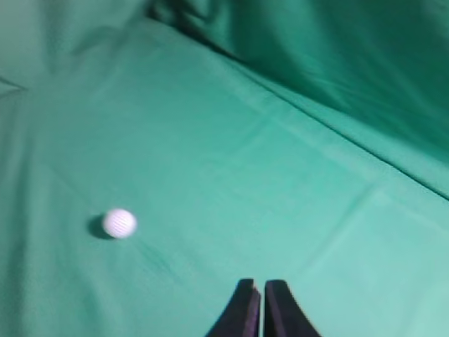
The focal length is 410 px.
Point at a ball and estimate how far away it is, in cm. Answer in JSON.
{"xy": [120, 224], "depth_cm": 57.6}
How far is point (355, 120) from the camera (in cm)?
72.7
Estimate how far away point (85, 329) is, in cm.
53.2
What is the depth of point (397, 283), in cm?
57.8
